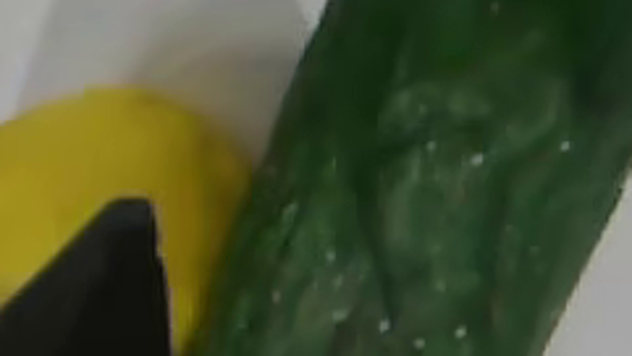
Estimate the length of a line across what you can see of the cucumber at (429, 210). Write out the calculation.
True size ≈ 4.4 cm
Opposite edges: (268, 149), (582, 268)
Apparent size = √((582 - 268)² + (268 - 149)²) = 336 px
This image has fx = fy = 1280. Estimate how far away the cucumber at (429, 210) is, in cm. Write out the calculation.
Distance from the camera = focal length × true size / apparent size = 1280 × 4.4 / 336 = 16.8 cm
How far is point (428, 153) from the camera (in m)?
0.153
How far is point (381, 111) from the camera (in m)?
0.155
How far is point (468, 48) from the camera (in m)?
0.150
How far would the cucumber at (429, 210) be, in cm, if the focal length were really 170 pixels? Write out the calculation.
Distance from the camera = focal length × true size / apparent size = 170 × 4.4 / 336 = 2.2 cm
